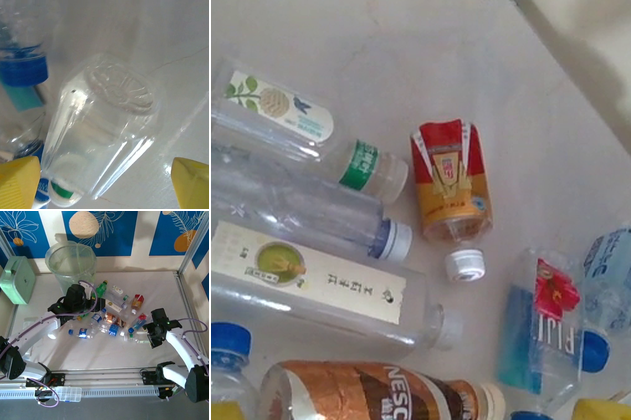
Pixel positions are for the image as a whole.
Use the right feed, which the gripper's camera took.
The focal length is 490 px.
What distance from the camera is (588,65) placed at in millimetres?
723

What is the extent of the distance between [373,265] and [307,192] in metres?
0.067

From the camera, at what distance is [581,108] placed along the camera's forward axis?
635 millimetres

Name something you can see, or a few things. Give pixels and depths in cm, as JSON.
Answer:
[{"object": "brown-labelled bottle", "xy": [374, 412], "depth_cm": 26.5}]

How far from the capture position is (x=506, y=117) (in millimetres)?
557

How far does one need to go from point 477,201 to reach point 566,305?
106 millimetres

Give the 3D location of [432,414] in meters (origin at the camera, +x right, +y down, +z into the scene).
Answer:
(0.007, 0.126, 0.292)

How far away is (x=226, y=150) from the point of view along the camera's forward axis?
1.072ft

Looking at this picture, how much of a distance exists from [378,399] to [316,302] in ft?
0.220

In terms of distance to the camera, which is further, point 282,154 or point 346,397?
point 282,154

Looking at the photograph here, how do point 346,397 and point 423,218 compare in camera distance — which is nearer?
point 346,397

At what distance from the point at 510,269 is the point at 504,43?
0.324 m

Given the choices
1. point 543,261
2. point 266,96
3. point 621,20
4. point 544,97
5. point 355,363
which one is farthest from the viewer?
point 621,20

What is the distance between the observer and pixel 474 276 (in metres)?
0.386

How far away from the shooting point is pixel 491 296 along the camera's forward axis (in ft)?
1.370

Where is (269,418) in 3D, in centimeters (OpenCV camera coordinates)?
(-8.3, 11.5, 25.8)

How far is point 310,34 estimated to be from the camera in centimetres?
48.8

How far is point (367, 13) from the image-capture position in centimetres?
54.5
